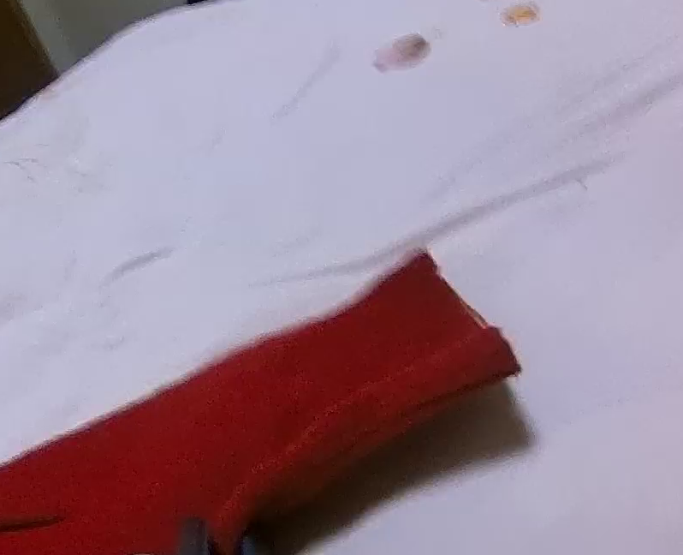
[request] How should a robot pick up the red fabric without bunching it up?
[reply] Pinch it gently near an edge and lift slowly so it doesn't fold over on itself.
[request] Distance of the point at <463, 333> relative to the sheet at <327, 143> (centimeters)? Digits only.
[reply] 12.8
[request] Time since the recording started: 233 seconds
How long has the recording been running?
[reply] 233 seconds
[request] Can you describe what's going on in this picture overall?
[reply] A piece of red fabric lies across a wrinkled white cloth and casts a shadow on it. The white cloth has a couple of small coloured marks near the top, and a dark area shows in the upper left corner.
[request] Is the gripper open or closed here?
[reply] Can't tell; it's barely visible
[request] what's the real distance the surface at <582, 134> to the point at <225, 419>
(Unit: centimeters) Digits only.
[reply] 16.8
